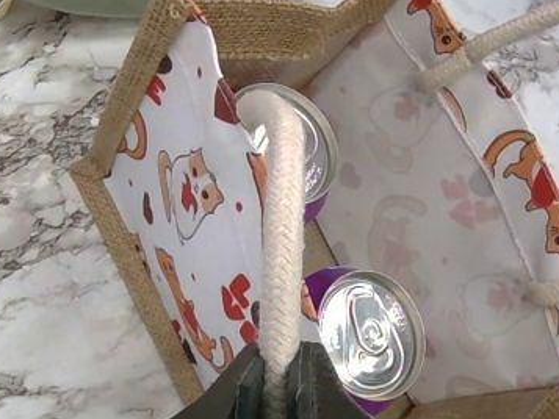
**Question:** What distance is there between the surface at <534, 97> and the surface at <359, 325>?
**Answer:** 39.5 centimeters

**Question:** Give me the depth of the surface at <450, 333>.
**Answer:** 32.4 centimeters

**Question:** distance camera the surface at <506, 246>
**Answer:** 29.6 centimeters

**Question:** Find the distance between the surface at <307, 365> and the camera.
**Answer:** 11.9 centimeters

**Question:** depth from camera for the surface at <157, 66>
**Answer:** 23.4 centimeters

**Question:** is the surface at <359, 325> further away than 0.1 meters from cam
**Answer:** Yes

